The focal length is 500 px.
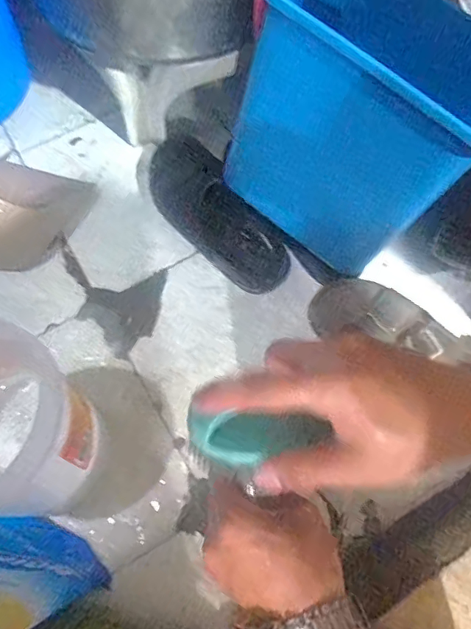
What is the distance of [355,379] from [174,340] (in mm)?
403

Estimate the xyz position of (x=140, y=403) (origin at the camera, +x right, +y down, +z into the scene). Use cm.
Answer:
(-11.6, 10.8, 60.5)

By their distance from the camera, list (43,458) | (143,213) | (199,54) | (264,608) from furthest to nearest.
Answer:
(143,213), (199,54), (43,458), (264,608)

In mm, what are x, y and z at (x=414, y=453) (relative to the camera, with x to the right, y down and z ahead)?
(95, 73, 263)

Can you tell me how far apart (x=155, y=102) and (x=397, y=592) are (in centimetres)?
65.7

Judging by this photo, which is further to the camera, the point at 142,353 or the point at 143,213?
the point at 143,213

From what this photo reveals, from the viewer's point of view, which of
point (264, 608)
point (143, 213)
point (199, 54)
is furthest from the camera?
point (143, 213)

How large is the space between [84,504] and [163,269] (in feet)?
1.00

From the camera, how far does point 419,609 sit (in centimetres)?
48.0

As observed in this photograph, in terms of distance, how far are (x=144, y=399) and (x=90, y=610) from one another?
0.23 m

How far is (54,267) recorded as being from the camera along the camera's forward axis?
0.67 meters

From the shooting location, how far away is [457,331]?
2.116 ft

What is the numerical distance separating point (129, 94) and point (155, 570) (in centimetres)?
59.9

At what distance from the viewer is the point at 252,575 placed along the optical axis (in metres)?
0.29

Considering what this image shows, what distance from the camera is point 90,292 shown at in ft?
2.17

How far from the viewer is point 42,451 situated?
0.55 m

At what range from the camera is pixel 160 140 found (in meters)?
0.73

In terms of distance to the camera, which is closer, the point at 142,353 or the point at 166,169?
the point at 142,353

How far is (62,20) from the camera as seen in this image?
2.026 ft

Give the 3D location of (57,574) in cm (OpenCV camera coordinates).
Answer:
(-16.1, 23.6, 45.1)

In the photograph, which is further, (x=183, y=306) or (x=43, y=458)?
(x=183, y=306)

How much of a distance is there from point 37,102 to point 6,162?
4.66 inches

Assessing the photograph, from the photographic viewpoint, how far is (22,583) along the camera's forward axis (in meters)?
0.42
